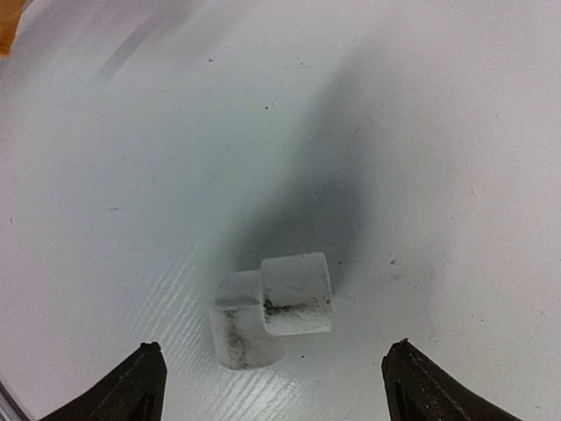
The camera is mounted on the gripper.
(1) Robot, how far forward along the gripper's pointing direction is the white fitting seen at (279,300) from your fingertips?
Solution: 3 cm.
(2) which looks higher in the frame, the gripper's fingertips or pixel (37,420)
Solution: The gripper's fingertips.
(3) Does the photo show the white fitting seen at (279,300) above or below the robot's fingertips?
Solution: Above.
